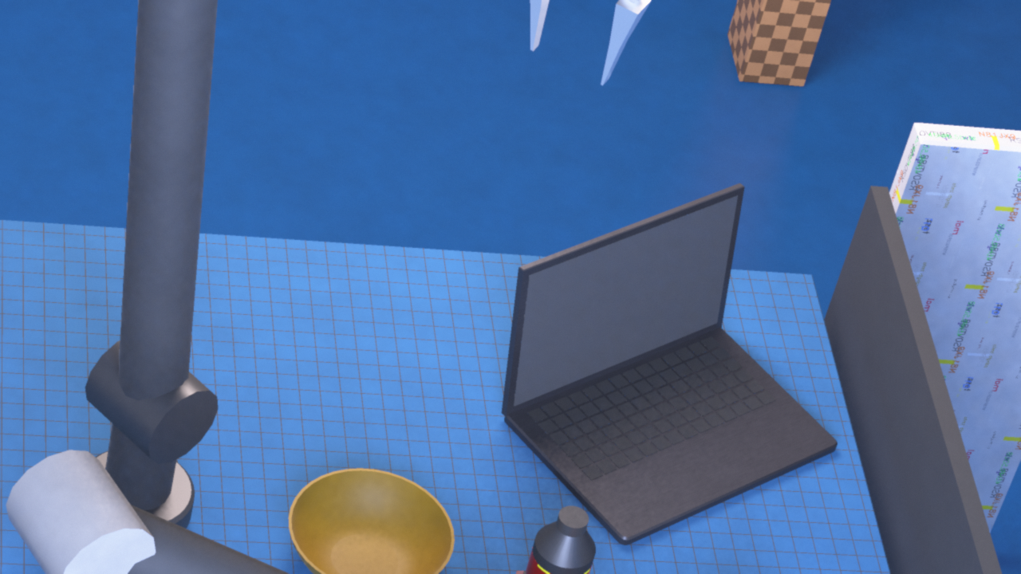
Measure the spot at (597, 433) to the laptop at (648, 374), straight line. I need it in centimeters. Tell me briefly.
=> 12 cm
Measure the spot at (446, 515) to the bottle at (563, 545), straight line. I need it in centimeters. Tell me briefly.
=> 15 cm
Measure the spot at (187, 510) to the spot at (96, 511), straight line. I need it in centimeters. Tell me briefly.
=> 55 cm
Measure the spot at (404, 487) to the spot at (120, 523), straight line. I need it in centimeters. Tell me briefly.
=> 66 cm
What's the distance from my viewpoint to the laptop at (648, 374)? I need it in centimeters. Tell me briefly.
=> About 353 cm from the camera.
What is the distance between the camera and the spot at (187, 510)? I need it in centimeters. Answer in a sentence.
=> It's 323 cm away.
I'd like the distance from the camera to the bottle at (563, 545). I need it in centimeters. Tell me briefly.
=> Maybe 318 cm.
